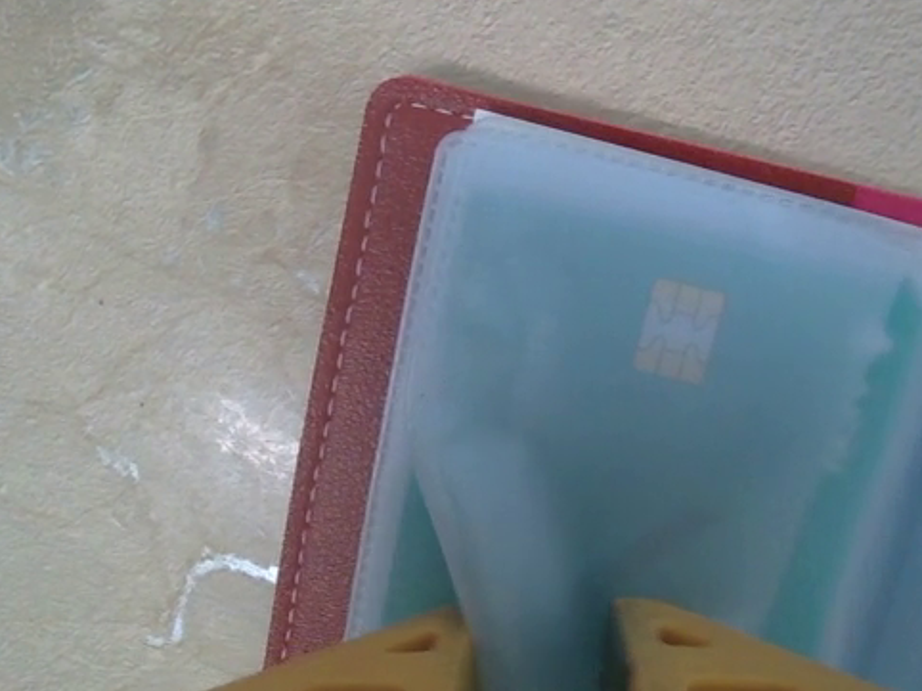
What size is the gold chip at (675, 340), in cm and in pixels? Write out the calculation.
Real size ≈ 1.1 cm
Edge pixels: (666, 376), (691, 286)
Size in pixels = √((691 − 666)² + (376 − 286)²) = 93 px
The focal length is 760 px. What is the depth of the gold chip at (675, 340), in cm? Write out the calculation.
Distance from the camera = focal length × real size ÷ size in pixels = 760 × 1.1 ÷ 93 = 9.0 cm
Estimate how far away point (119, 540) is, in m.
0.11
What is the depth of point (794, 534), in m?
0.10
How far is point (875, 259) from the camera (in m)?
0.09
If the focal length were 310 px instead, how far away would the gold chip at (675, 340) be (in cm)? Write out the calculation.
Distance from the camera = focal length × real size ÷ size in pixels = 310 × 1.1 ÷ 93 = 3.7 cm
